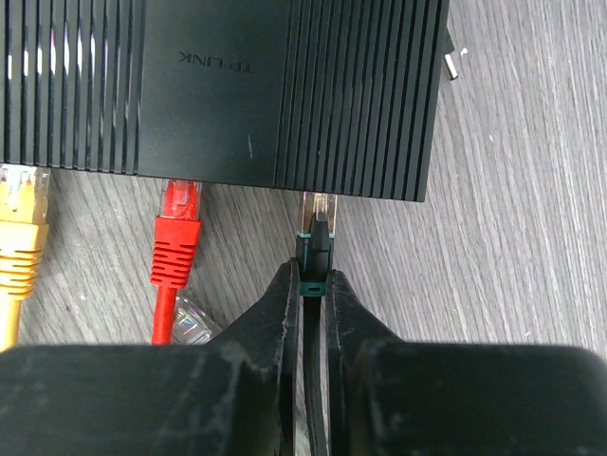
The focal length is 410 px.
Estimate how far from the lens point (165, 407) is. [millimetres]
32 millimetres
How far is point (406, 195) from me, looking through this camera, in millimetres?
128 millimetres
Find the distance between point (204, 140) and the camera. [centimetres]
11.6 centimetres
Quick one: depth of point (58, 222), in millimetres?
136 millimetres
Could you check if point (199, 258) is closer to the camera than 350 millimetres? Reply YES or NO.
YES
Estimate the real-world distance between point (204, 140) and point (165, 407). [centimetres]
9.4 centimetres
